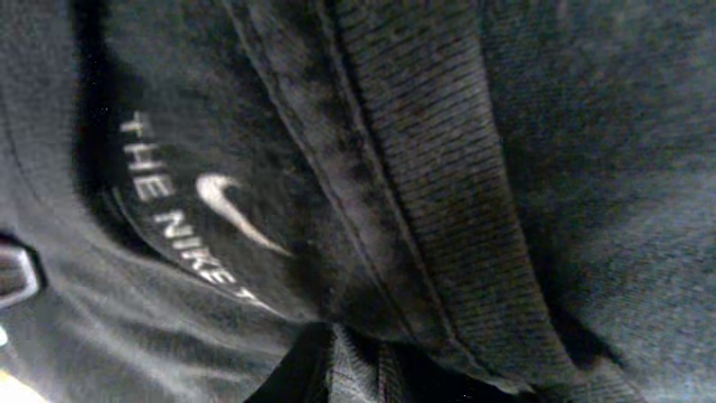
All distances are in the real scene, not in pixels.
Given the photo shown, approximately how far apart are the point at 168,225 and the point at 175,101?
37 millimetres

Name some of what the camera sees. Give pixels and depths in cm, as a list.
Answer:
- ribbed collar [425, 202]: 7.8 cm
- printed neck label [184, 242]: 10.7 cm

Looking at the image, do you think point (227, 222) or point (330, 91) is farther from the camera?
point (227, 222)

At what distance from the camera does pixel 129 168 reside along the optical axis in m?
0.10

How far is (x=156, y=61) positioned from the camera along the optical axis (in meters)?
0.09

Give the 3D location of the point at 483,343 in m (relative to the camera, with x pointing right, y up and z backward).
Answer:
(0.030, -0.033, -0.084)

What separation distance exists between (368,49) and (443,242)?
0.04 m

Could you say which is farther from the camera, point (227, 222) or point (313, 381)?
point (227, 222)

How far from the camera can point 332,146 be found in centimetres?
8.0

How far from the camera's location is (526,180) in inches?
2.87

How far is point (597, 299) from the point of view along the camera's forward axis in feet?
0.25

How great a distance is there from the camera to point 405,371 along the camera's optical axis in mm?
64

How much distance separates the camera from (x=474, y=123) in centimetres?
7.0

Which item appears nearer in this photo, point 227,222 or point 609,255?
point 609,255

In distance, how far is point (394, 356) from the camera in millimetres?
70

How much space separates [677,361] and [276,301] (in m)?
0.09

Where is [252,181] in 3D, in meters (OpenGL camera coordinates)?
(-0.026, 0.005, -0.093)

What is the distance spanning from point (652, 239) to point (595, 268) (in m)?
0.01
